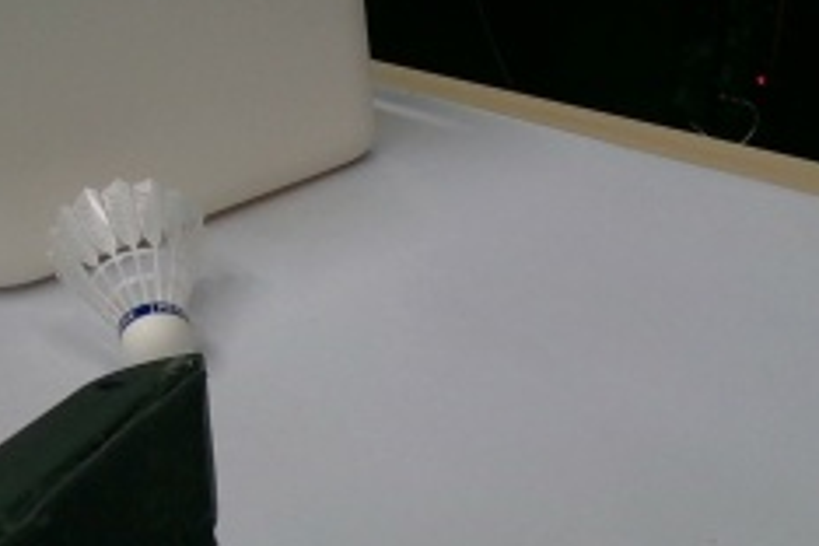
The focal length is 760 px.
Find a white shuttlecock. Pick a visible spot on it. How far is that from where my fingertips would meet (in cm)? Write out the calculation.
Where the fingertips would meet: pixel (566, 366), depth ≈ 11.2 cm
White shuttlecock: pixel (124, 236), depth ≈ 30.7 cm
Forward = object depth - fingertip depth = 30.7 - 11.2 = 19.5 cm
Right of the fingertips ≈ -16.4 cm
Down from the fingertips ≈ -4.1 cm
Total distance = √(forward² + right² + down²) = √(19.5² + (-16.4)² + (-4.1)²) = 25.8 cm
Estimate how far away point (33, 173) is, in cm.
33.5
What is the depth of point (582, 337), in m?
0.307
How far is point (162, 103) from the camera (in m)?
0.364
